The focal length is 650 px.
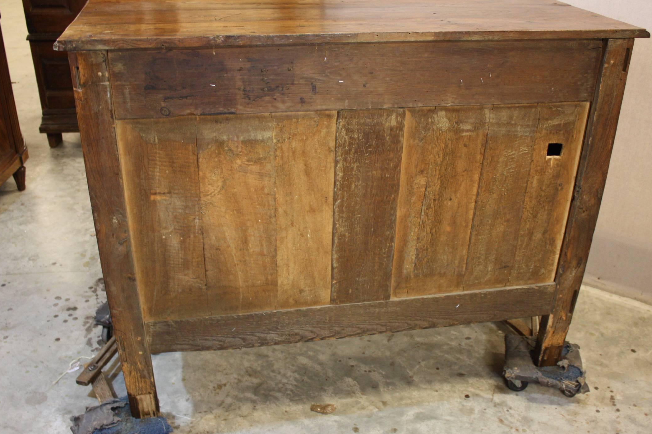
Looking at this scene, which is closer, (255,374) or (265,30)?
(265,30)

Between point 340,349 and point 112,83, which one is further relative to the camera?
point 340,349

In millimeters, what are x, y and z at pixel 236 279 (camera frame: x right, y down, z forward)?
(-242, 169, 1763)

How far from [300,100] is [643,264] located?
1563 millimetres

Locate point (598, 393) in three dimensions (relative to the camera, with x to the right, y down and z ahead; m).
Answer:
(0.84, 0.55, 2.00)

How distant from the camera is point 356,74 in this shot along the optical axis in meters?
1.57

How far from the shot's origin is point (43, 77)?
344cm

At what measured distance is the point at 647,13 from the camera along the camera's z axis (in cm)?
210

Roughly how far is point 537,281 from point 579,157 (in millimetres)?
402

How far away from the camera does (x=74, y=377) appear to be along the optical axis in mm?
2032

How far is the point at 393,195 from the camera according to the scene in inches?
68.3

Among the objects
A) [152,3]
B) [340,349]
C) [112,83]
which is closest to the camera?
[112,83]

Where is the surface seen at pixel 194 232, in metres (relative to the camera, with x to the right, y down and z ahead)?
(-0.34, 0.04, 1.68)

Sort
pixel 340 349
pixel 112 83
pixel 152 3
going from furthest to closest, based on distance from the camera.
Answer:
pixel 340 349, pixel 152 3, pixel 112 83

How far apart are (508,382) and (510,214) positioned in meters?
0.55

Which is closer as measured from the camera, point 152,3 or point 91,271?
point 152,3

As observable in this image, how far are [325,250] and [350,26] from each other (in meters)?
0.59

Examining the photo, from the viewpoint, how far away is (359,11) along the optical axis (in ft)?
5.87

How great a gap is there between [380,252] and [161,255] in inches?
23.2

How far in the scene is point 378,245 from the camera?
5.89ft

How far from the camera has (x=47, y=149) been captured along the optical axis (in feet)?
11.9

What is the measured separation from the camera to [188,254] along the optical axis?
1704 mm

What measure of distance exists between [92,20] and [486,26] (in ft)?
3.19
